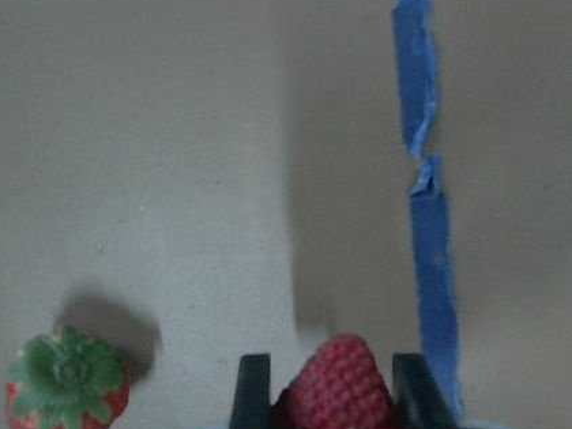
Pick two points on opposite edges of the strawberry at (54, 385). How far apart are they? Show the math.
Physical size ≈ 3.1 cm
Opposite edges: (15, 361), (111, 421)
Apparent size = √((111 - 15)² + (421 - 361)²) = 113 px
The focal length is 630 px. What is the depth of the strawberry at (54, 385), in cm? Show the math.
Depth = focal length · physical size / apparent size = 630 · 3.1 / 113 = 17.3 cm
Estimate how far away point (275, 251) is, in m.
0.17
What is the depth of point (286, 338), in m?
0.17
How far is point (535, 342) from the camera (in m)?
0.16
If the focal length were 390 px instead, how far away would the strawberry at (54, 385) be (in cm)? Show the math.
Depth = focal length · physical size / apparent size = 390 · 3.1 / 113 = 10.7 cm
